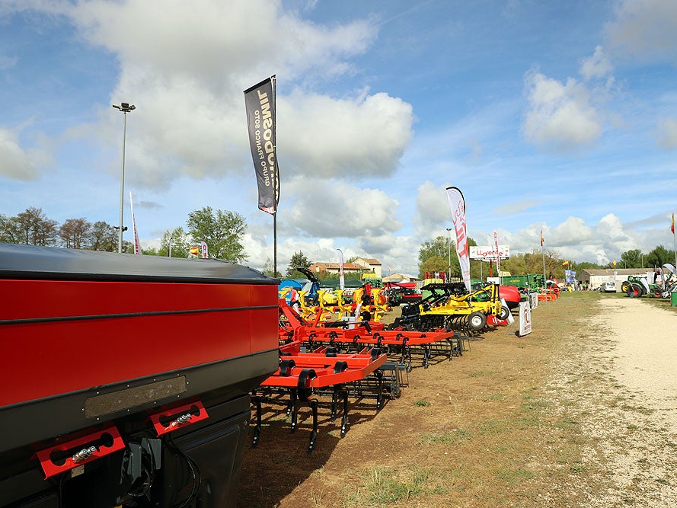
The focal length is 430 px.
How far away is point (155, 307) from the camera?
7.39 feet

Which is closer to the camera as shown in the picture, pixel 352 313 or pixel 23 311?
pixel 23 311

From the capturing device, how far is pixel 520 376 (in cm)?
804

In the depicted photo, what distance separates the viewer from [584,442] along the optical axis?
473cm

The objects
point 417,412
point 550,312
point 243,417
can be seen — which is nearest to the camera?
point 243,417

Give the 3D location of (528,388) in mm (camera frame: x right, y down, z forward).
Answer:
(3163, 2240, 7159)

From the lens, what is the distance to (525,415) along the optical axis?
225 inches

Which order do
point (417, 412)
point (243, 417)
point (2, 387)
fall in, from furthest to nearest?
point (417, 412), point (243, 417), point (2, 387)

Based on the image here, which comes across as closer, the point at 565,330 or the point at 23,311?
the point at 23,311

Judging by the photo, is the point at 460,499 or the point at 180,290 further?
the point at 460,499

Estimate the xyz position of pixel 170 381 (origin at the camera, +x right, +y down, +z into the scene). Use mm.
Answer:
(-893, 679, 2307)

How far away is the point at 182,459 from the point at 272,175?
7941mm

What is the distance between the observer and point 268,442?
201 inches

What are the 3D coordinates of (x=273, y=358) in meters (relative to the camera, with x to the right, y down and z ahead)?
(-0.47, 0.76, 3.12)

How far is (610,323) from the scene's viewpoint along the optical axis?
16.4 meters

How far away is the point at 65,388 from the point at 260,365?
132cm

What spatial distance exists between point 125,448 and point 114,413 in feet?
0.87

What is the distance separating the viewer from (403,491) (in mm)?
3755

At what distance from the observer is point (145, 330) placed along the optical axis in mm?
2183

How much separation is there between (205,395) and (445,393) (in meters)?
5.37

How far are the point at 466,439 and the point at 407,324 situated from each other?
6942mm

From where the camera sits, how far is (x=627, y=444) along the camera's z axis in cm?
465

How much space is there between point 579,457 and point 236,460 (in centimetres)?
352
